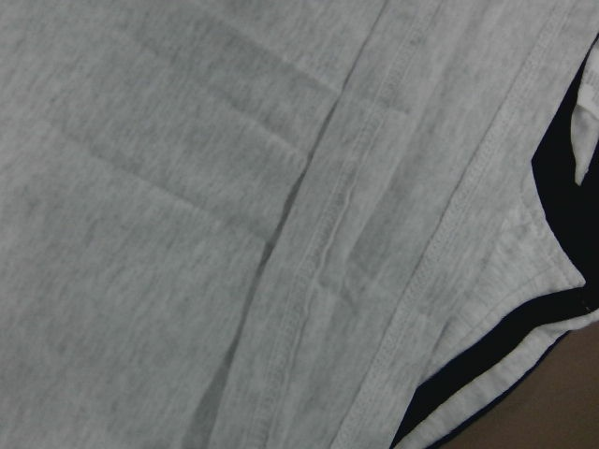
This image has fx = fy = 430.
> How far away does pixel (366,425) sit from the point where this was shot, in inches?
7
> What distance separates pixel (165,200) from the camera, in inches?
6
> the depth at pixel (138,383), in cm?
16
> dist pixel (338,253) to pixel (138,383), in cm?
9
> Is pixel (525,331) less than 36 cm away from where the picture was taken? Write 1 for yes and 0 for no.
1
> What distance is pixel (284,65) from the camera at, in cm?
17
